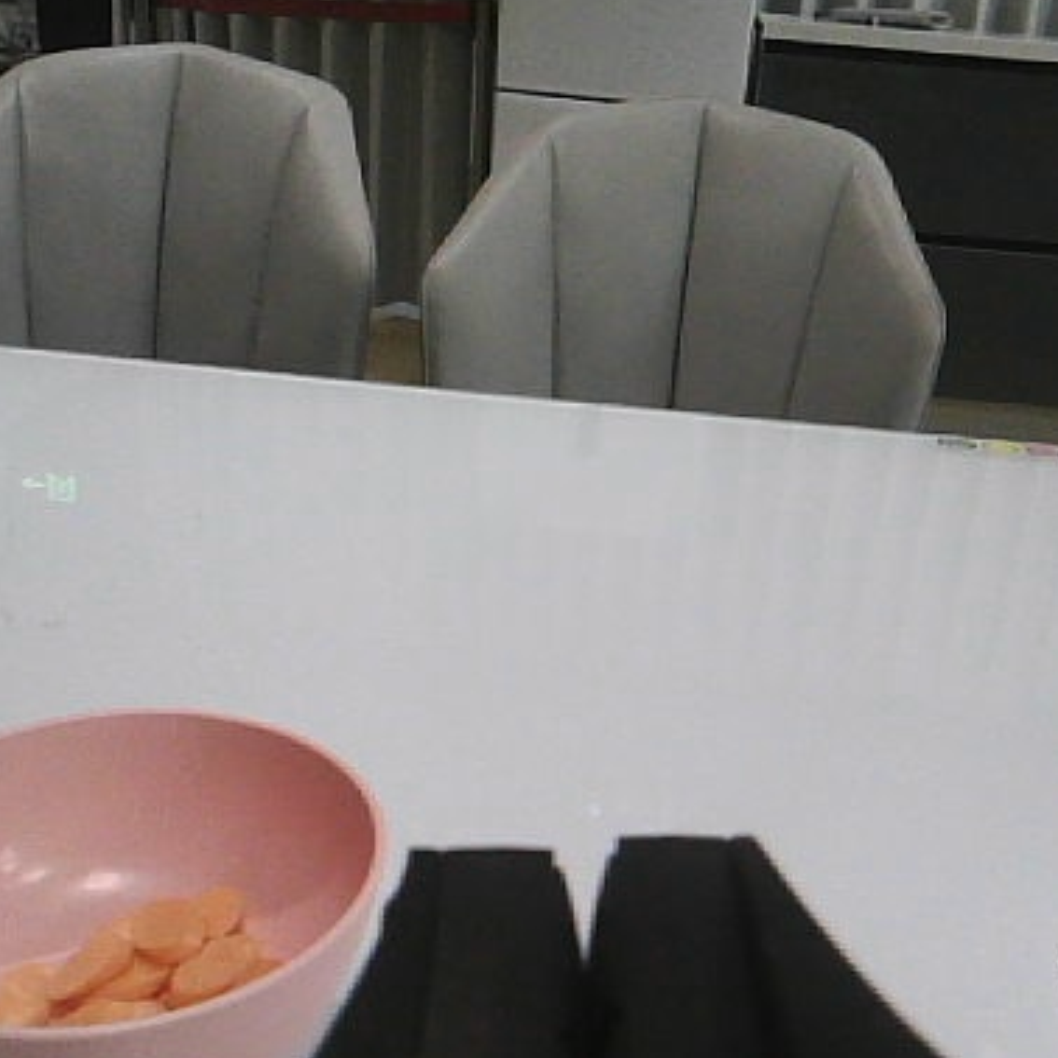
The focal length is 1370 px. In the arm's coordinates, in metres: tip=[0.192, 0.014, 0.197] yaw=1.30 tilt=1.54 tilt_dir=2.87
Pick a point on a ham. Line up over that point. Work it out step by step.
Ham: pixel (132, 958)
Going straight down, the gripper lands at: (587, 950)
Error right in the picture ~ -0.113 m
Error up in the picture ~ 0.204 m
Picture right, in the arm's axes = (cos(yaw), sin(yaw)) = (cos(1.30), sin(1.30)) = (0.267, 0.964)
Picture up, in the arm's axes = (-sin(yaw), cos(yaw)) = (-0.964, 0.267)
Move = error right * picture right + error up * picture up = -0.113 * (0.267, 0.964) + 0.204 * (-0.964, 0.267) = (-0.227, -0.054) m
Goal = tip + move = (0.192, 0.014) + (-0.227, -0.054) = (-0.035, -0.040) m
Distance to move = sqrt((-0.227)**2 + (-0.054)**2) = 0.233 m
Already lined up (within 0.02 m)? 0.233 >= 0.02, so no
